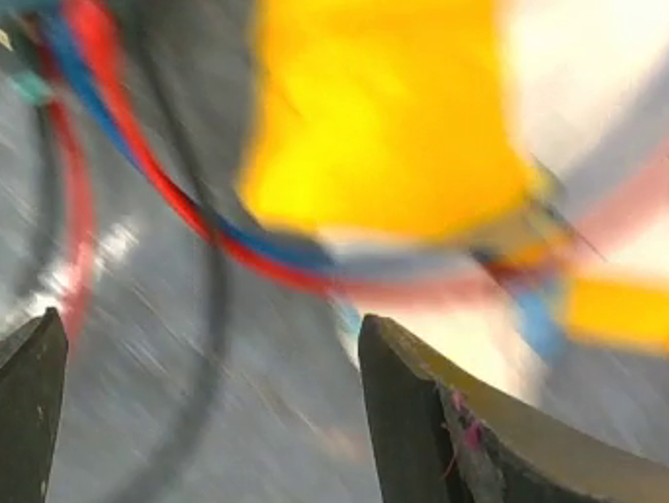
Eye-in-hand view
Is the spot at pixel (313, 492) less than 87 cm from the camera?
Yes

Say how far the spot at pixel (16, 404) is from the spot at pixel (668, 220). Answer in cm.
27.2

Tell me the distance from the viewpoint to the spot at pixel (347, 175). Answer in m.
0.283

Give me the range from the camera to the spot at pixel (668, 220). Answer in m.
0.315

